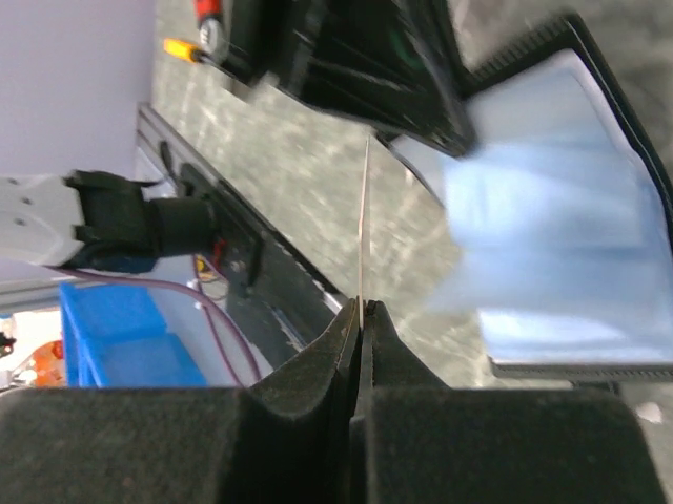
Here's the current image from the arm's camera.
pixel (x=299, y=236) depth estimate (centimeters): 39.2
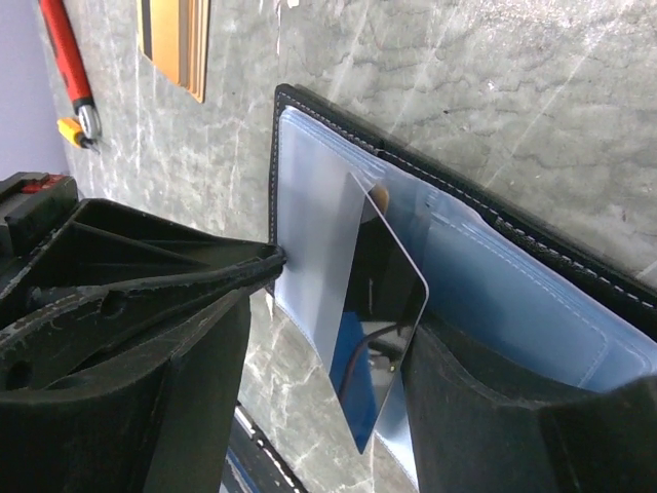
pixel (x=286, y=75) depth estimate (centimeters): 17.3
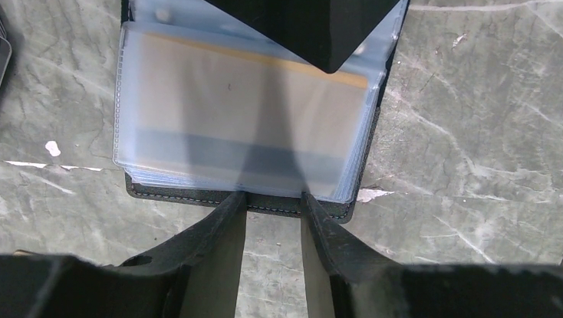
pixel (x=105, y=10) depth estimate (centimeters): 12.4
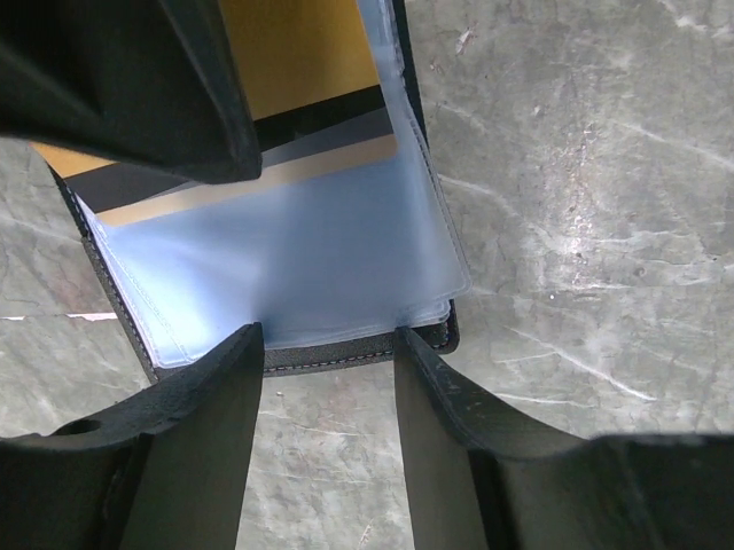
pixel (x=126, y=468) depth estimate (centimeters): 5.8
